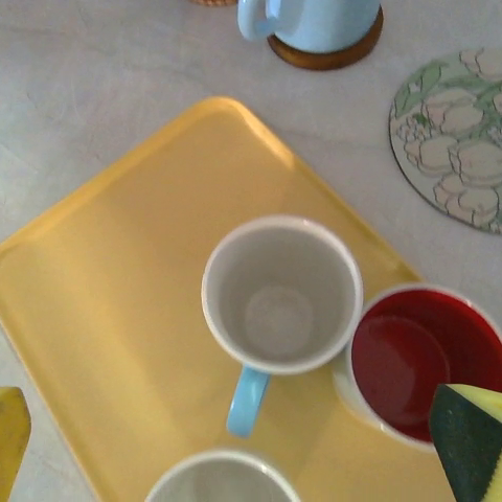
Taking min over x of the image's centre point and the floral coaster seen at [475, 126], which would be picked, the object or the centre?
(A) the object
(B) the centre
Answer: (B)
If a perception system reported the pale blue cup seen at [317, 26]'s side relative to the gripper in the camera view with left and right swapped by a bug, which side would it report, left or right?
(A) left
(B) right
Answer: (A)
